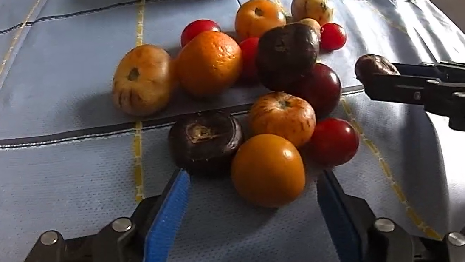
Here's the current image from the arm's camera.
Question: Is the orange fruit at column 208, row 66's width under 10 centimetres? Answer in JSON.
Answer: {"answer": true}

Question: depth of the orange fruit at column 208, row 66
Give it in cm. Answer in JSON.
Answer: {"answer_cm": 15.4}

